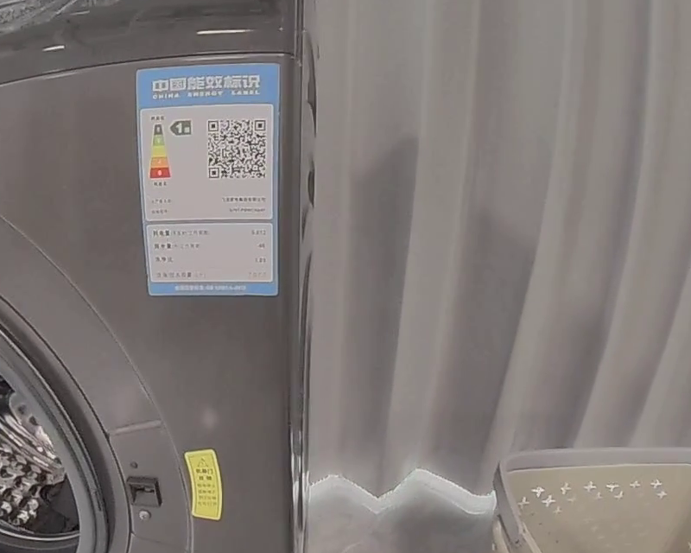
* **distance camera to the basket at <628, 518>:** 551 millimeters
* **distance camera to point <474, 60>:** 794 millimeters
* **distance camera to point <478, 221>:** 850 millimeters
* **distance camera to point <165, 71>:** 198 millimeters
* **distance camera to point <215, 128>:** 206 millimeters
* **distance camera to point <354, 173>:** 814 millimeters
